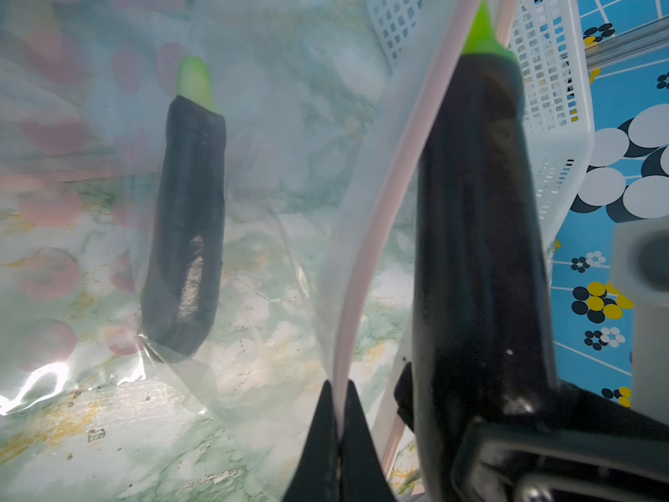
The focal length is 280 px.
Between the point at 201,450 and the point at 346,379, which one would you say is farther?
the point at 201,450

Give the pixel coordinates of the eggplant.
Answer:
(479,239)

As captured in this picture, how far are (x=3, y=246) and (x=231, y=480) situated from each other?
231mm

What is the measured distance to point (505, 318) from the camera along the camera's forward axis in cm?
8.0

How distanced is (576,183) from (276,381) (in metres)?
0.454

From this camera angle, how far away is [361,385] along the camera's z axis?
326 mm

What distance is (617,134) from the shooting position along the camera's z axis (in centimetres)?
59.3

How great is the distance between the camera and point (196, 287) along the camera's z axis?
0.527 ft

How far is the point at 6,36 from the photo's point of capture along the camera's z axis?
0.153 m

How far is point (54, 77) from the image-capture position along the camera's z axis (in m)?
0.165

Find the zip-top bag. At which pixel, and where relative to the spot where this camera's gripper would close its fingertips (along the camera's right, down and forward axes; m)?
(275, 131), offset (-0.052, -0.146, 0.148)

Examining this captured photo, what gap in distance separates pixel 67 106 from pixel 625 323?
89.0cm

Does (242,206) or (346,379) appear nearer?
(346,379)

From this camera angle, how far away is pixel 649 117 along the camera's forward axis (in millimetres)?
555

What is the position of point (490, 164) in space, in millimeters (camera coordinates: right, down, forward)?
(47, -24, 83)

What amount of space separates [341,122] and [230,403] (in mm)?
266

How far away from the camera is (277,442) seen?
0.272 metres

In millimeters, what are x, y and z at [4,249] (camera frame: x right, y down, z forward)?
(-191, -1, 162)

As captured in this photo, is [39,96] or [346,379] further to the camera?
[39,96]
